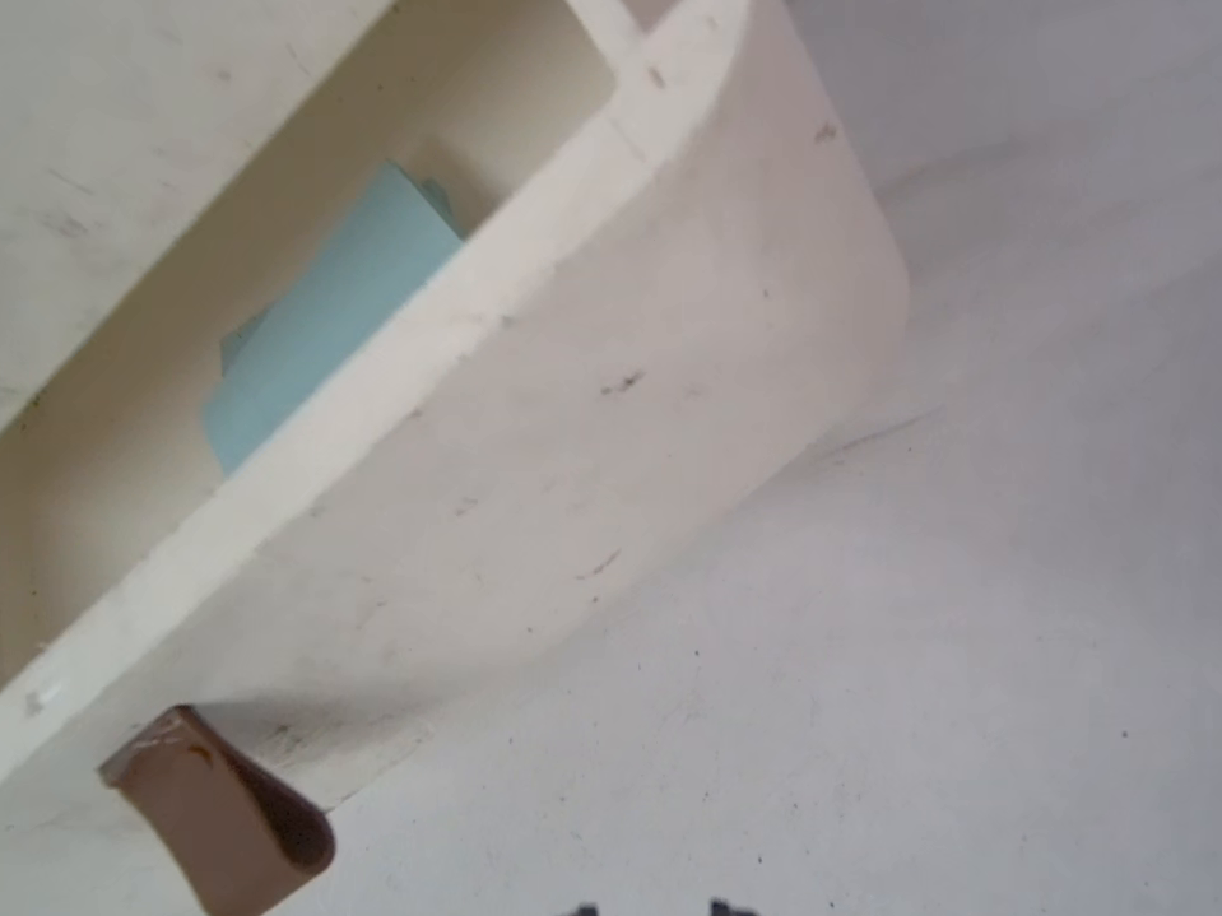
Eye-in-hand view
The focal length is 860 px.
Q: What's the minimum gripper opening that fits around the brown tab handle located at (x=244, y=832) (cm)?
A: 1.9
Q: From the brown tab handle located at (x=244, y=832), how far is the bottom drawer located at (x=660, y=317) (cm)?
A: 9.9
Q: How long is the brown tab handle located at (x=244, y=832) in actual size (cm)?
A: 3.3
